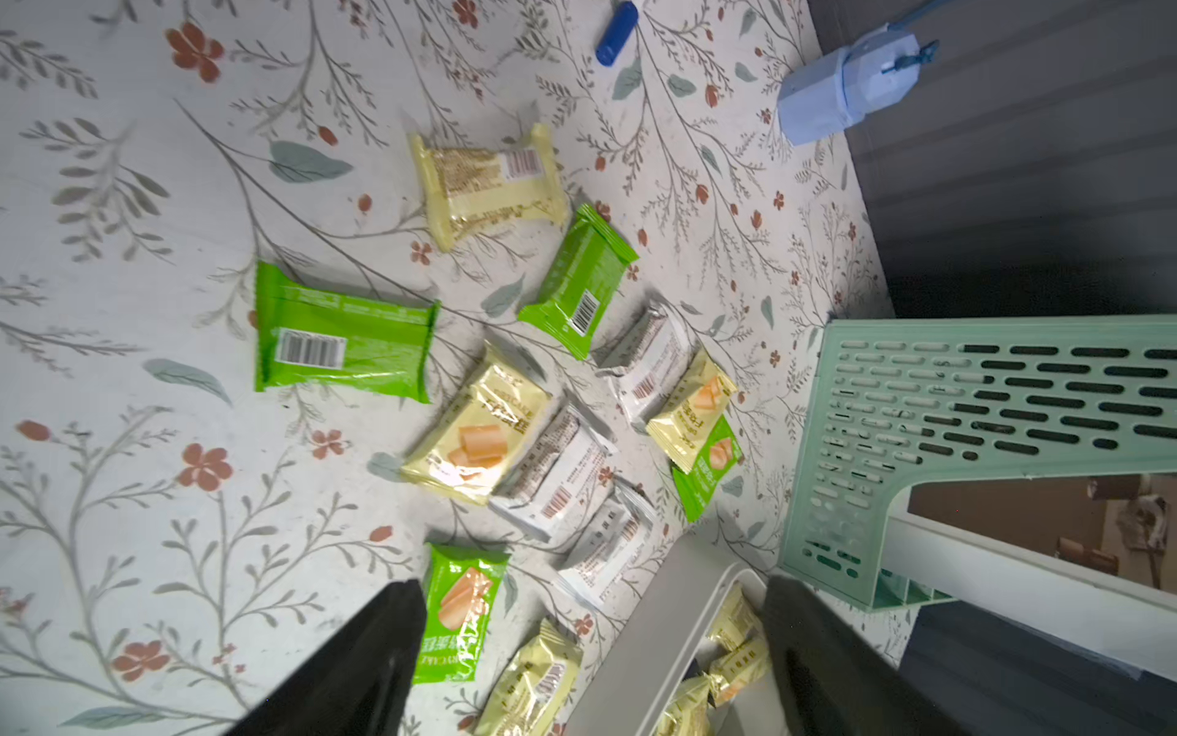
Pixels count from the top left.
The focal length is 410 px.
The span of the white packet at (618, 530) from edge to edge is 4 centimeters.
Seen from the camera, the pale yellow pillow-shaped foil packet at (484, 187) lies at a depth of 22 centimeters.
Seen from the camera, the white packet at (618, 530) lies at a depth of 29 centimeters.
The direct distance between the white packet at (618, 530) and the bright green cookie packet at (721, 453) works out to 12 centimeters.
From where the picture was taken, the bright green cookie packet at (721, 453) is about 36 centimeters away.
